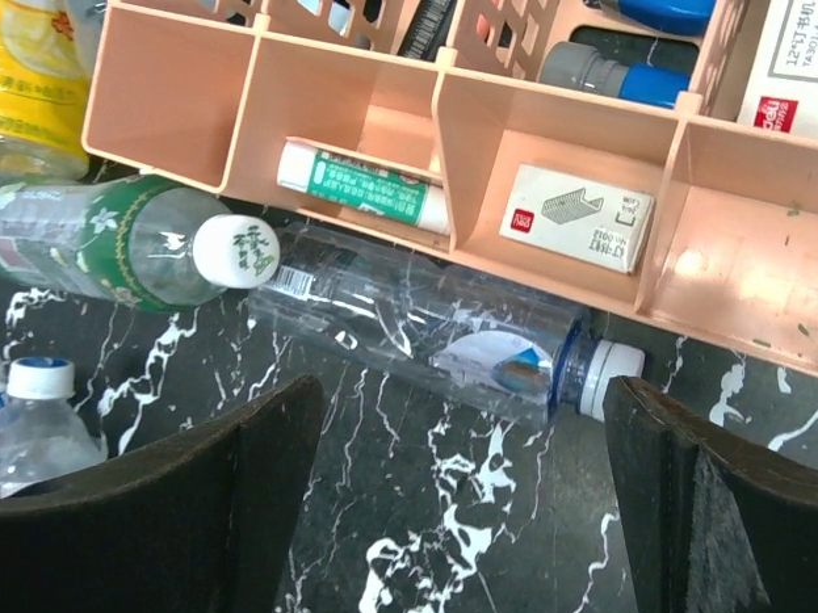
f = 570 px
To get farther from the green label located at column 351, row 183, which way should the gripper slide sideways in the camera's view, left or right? Right
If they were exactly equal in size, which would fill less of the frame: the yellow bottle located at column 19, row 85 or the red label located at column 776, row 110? The yellow bottle
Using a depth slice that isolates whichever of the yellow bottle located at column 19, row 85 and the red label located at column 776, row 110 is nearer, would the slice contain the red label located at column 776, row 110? Yes
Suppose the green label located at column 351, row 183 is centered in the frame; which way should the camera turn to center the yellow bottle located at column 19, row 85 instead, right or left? Left
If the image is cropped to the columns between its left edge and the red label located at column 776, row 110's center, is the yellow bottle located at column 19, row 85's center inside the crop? Yes
